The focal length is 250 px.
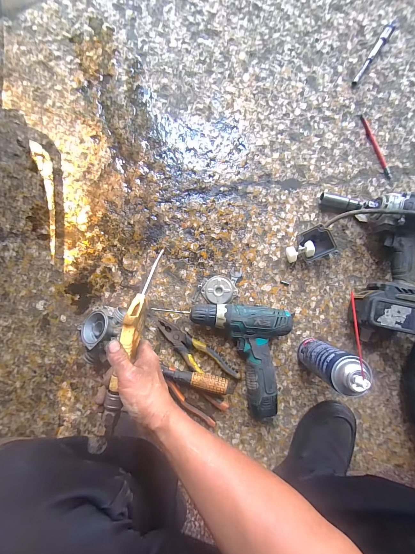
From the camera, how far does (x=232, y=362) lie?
503 mm

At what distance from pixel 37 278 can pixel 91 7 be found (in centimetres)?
57.9

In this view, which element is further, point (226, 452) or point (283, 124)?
point (283, 124)

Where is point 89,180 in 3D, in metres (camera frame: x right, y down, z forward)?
(-0.244, -0.199, 0.524)

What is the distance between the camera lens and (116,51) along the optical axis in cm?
53.0

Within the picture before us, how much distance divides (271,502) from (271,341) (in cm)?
28.5

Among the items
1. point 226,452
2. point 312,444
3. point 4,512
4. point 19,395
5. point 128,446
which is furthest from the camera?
point 19,395

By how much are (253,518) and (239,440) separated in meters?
0.273

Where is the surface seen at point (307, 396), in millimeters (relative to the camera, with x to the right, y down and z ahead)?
(197, 235, 497)

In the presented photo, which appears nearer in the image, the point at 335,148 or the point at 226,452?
the point at 226,452

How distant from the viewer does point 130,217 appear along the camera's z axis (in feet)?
1.708

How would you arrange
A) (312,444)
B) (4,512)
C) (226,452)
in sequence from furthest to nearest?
(312,444)
(226,452)
(4,512)

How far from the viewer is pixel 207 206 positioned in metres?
0.520

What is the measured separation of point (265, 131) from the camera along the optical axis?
52.2cm

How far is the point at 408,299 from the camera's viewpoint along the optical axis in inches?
17.09

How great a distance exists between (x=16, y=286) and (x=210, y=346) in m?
0.416

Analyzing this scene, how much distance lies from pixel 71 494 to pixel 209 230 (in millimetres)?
434

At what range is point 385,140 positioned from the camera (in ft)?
1.689

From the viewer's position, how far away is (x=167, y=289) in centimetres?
51.4

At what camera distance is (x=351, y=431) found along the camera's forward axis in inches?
17.76

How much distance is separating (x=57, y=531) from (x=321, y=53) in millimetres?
792

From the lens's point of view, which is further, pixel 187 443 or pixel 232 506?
pixel 187 443

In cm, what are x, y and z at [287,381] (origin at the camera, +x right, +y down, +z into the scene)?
(15.9, 20.6, 49.9)
